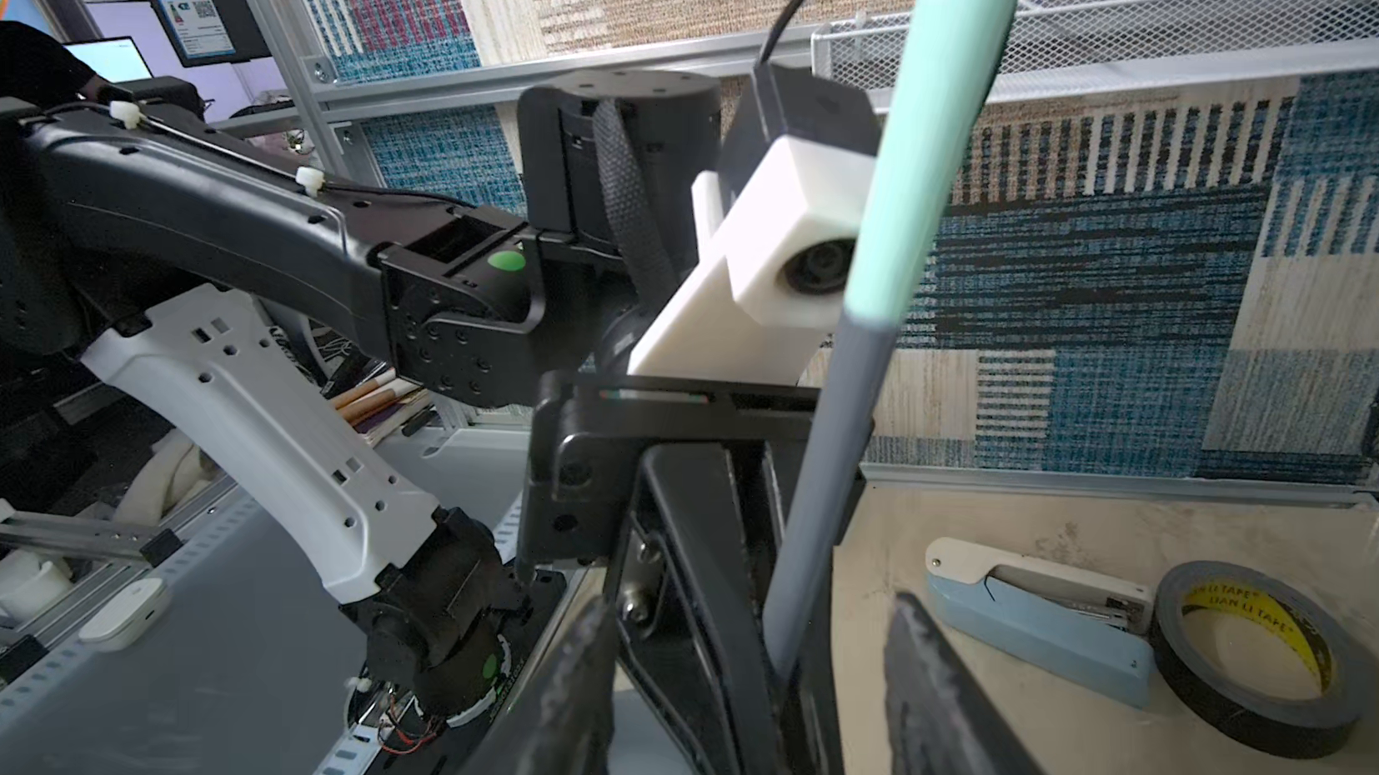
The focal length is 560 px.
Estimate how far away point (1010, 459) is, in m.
0.615
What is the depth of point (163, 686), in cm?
49.3
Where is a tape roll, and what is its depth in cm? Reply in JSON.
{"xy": [1292, 727], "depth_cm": 32.6}
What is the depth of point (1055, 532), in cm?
49.0
